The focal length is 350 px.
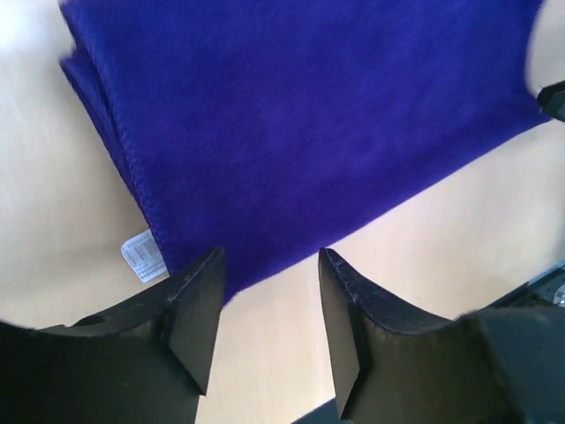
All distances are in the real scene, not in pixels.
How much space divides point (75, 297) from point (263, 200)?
10.0 cm

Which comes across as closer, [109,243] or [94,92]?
[94,92]

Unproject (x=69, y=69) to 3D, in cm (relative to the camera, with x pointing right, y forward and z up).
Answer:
(-7.9, 12.4, 5.4)

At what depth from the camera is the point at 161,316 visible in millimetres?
78

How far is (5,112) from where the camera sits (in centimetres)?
12.5

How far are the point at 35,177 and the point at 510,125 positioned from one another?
30.4 centimetres

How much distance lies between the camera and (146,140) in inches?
5.60

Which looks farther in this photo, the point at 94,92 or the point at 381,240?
the point at 381,240

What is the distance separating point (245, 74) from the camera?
0.15 meters

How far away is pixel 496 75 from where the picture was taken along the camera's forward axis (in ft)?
0.81

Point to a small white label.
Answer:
(144, 256)

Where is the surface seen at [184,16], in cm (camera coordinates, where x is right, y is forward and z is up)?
(-4.0, 13.5, 7.9)

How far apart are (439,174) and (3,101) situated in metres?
0.24

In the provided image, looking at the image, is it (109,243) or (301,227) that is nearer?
(109,243)

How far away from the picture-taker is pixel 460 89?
23.1 centimetres

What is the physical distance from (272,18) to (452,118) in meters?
0.15

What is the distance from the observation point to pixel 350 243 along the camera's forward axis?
240mm

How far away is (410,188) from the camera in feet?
0.77
